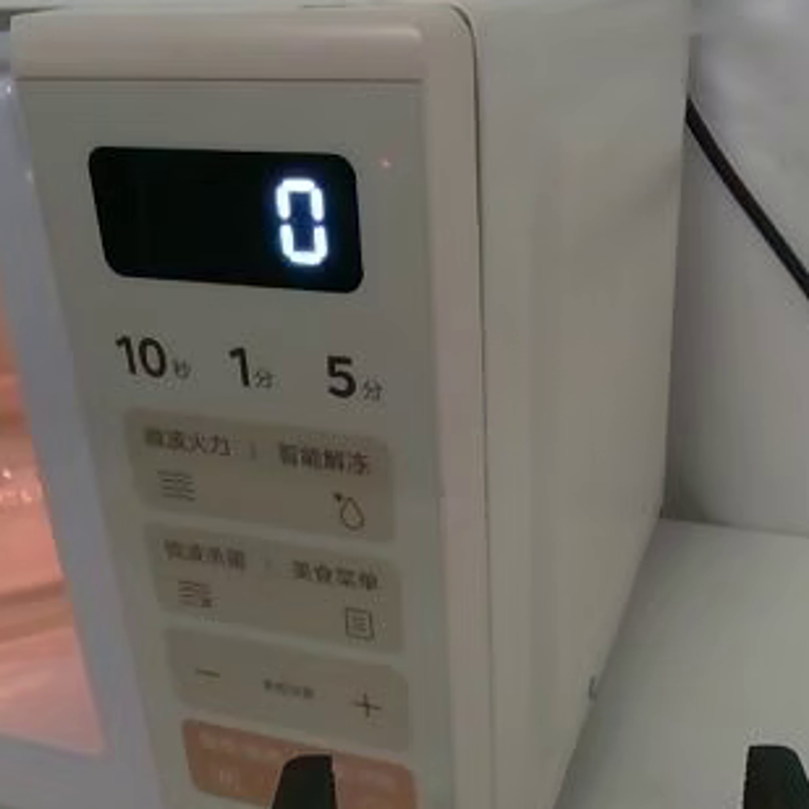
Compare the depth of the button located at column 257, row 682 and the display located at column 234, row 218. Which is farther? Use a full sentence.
Ranking the button located at column 257, row 682 and the display located at column 234, row 218 by depth, the farther comes out as the button.
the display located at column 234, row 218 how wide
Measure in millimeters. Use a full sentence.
Side to side, the width of the display located at column 234, row 218 is about 23 millimeters.
